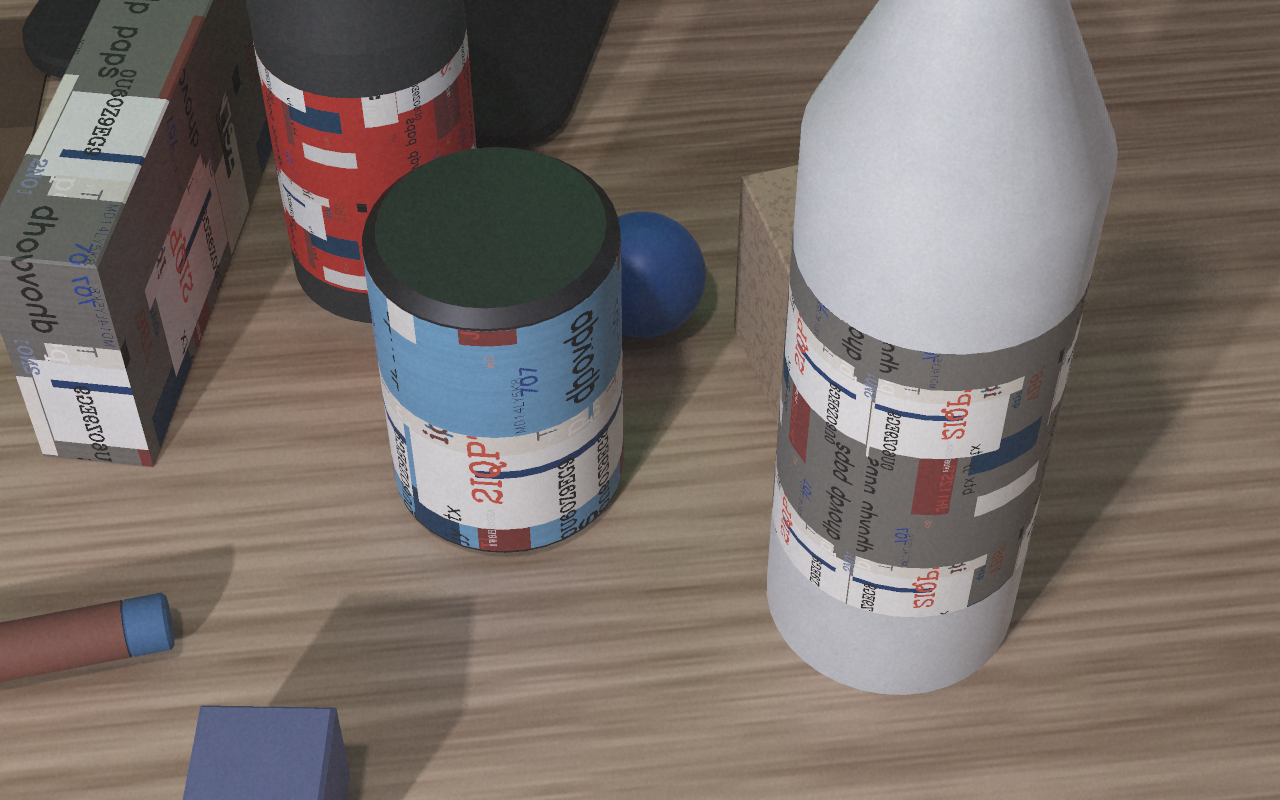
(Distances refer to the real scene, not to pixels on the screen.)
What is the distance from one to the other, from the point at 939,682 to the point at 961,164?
20.1 cm

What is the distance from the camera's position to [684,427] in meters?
0.679

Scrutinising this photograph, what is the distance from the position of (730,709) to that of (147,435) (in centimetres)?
20.8

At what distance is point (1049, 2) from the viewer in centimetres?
45.1

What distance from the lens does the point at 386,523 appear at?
653mm

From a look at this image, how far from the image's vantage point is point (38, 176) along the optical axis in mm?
623

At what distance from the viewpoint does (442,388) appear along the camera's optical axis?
586 millimetres

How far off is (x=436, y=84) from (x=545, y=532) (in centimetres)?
14.5

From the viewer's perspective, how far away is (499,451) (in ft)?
1.977

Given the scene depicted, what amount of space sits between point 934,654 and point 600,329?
135mm

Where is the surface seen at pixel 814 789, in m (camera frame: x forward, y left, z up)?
(0.589, -0.050, -0.112)

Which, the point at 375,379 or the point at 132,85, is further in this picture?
the point at 375,379

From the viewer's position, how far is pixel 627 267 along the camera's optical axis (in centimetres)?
67.5

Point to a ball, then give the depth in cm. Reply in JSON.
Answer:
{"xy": [658, 274], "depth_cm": 67.5}

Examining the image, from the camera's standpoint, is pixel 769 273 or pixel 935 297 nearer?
pixel 935 297

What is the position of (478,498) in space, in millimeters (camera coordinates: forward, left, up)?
(620, 49, -30)

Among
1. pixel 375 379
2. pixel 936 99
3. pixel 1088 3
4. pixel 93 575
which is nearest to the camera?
pixel 936 99

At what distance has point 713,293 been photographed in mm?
719
